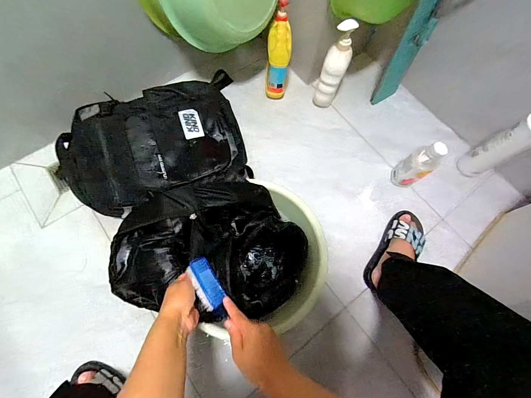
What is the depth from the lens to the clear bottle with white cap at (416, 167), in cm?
71.4
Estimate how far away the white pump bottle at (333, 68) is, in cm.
76.4
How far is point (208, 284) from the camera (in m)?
0.47
